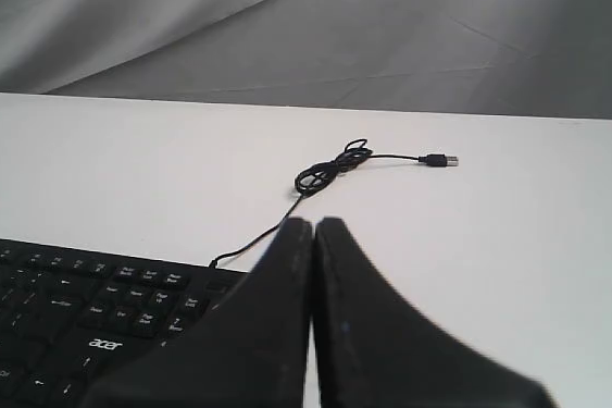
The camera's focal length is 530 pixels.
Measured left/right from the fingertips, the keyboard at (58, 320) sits sixteen centimetres to the left.
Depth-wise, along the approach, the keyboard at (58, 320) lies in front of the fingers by eighteen centimetres.
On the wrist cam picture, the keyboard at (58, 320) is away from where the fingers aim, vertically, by sixteen centimetres down.
